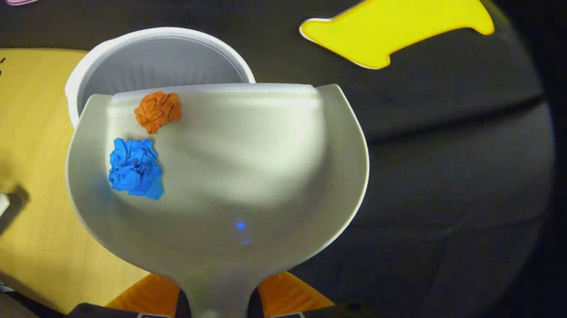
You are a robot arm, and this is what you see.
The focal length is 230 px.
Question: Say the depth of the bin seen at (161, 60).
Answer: 27.6 cm.

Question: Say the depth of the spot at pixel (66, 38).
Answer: 25.5 cm.

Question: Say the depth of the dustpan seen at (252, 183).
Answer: 17.0 cm.

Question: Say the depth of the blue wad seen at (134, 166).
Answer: 14.1 cm.

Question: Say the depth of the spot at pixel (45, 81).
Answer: 29.9 cm.

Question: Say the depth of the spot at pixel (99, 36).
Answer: 27.5 cm.

